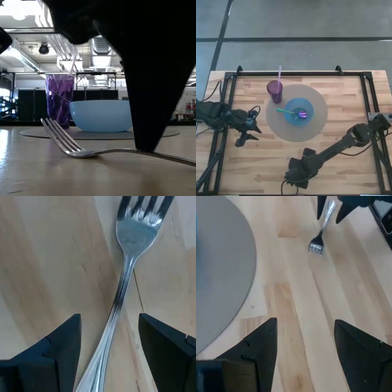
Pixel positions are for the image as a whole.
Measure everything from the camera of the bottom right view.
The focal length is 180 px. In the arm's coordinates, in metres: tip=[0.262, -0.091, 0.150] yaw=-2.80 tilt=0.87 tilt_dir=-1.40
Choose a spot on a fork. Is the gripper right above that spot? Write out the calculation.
Fork: at (317, 245)
Where the gripper would land: (282, 359)
Gap right in the picture ≈ 0.052 m
Gap up in the picture ≈ 0.179 m
Picture right, in the arm's axes = (cos(yaw), sin(yaw)) = (cos(-2.80), sin(-2.80)) = (-0.942, -0.335)
Picture up, in the arm's axes = (-sin(yaw), cos(yaw)) = (0.335, -0.942)
Move = gap right × picture right + gap up × picture up = 0.052 × (-0.942, -0.335) + 0.179 × (0.335, -0.942) = (0.011, -0.186) m
New position = tip + move = (0.262, -0.091) + (0.011, -0.186) = (0.273, -0.277) m
Distance to move = √(0.011² + (-0.186)²) = 0.186 m
Lined up (within 0.02 m)? 0.186 ≥ 0.02, so no
